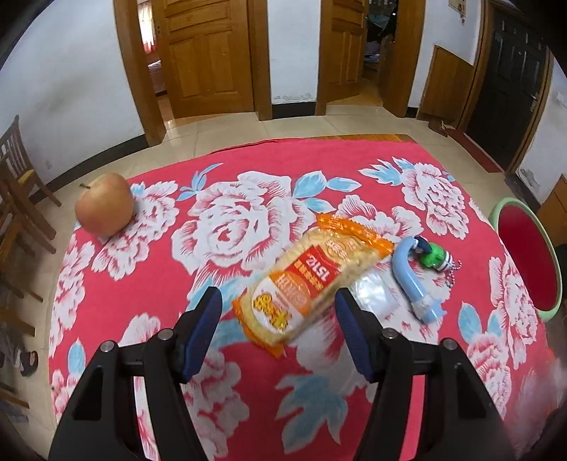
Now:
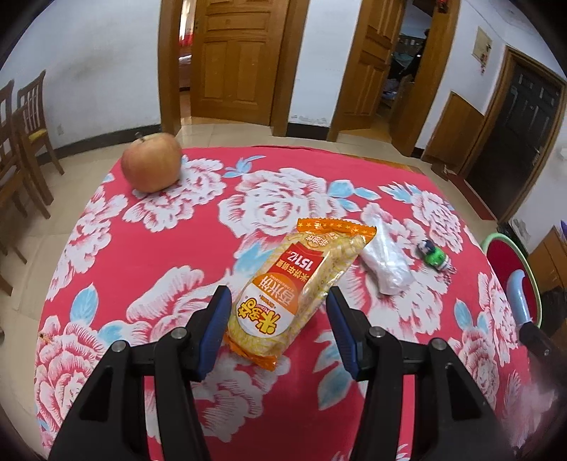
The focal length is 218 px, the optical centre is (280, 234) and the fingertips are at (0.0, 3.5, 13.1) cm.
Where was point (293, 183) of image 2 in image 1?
[251, 191]
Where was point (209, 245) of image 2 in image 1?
[164, 287]
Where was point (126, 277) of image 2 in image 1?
[101, 331]
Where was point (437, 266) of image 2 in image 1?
[436, 266]
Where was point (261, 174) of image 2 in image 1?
[216, 187]
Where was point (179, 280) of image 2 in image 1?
[141, 328]
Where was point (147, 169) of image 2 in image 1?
[96, 216]
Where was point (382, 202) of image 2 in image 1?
[363, 191]
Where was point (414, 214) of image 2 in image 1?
[405, 198]
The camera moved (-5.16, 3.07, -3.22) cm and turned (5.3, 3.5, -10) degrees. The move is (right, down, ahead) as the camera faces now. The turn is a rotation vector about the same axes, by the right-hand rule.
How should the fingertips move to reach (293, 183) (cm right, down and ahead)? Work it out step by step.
Match in image 1: (251, 191)
Lens distortion: small
With the camera's turn undone = (251, 191) rotated by (-5.3, -3.5, 10) degrees = (244, 206)
Shift in x = 244 - 293 = -49 px
Pixels from centre = 244 - 280 = -36 px
Depth = (focal length * move right - pixels from centre * move ahead) / shift = (218 * (-5.16) - (-36) * (-3.22)) / (-49) = (-1124.88 - 115.92) / (-49) = -1240.8 / (-49) = 25.3 cm
Right of the camera ≈ 1.5 cm
Down from the camera ≈ -6.1 cm
Offset = (right, down, depth) - fingertips = (1.5, -6.1, 25.3) - (0.0, 3.5, 13.1) = (1.5, -9.6, 12.2) cm
Between the fingers? no
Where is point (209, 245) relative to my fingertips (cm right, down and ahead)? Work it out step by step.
Match in image 1: (164, 287)
Lens distortion: too large to triangulate
Depth by eye ≈ 17.9 cm
Right of the camera ≈ -6.0 cm
Down from the camera ≈ 0.9 cm
Offset = (right, down, depth) - fingertips = (-6.0, 0.9, 17.9) - (0.0, 3.5, 13.1) = (-6.0, -2.6, 4.8) cm
Between the fingers? no
